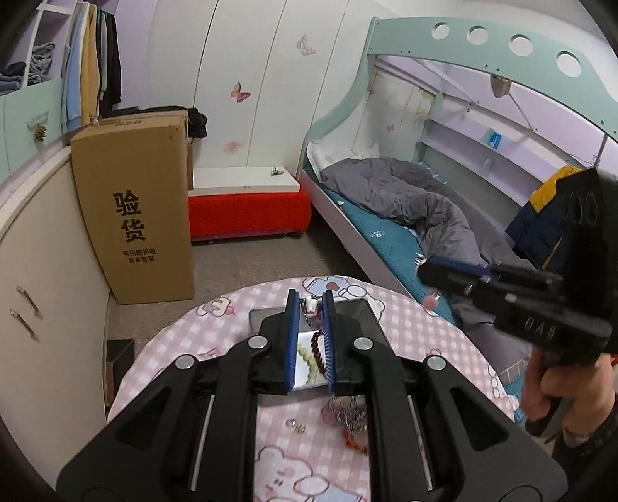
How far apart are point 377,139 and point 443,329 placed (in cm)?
173.7

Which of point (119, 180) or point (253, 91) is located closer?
point (119, 180)

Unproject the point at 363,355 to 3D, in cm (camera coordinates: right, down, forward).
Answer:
(1.7, 3.9, 7.2)

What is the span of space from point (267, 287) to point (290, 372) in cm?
28.5

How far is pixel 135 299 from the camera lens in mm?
899

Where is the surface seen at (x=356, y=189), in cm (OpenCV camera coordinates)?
(25.8, -28.0, 131.4)

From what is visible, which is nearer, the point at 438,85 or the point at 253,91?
the point at 253,91

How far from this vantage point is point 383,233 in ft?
3.672

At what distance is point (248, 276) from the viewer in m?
1.273

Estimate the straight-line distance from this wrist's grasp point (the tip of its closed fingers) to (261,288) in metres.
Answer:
0.229

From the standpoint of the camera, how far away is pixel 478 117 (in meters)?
1.403

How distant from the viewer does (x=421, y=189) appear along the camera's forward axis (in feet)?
3.885

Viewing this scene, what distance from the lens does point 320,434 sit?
0.193 metres

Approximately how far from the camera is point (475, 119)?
143.0 centimetres

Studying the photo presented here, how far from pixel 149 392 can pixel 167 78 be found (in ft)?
4.844

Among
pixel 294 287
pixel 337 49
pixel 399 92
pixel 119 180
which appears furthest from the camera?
pixel 399 92

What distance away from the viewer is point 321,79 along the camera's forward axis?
1.304 m

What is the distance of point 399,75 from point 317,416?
200.2 centimetres

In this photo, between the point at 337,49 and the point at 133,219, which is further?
the point at 337,49

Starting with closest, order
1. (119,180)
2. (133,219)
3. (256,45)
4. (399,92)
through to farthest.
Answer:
1. (119,180)
2. (133,219)
3. (256,45)
4. (399,92)

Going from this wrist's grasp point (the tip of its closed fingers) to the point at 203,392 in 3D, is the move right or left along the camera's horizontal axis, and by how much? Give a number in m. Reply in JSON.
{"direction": "left", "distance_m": 0.035}

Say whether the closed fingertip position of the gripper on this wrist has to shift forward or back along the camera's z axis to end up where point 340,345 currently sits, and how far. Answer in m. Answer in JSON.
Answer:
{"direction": "back", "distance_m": 0.051}

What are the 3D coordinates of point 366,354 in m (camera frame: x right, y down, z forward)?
(0.019, 0.039, 0.072)

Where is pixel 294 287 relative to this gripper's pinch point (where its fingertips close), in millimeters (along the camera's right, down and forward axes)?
(-24, 40, 230)

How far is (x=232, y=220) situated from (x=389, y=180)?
0.973m

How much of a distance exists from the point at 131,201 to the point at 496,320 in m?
0.939

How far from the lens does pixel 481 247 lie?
1.034 meters
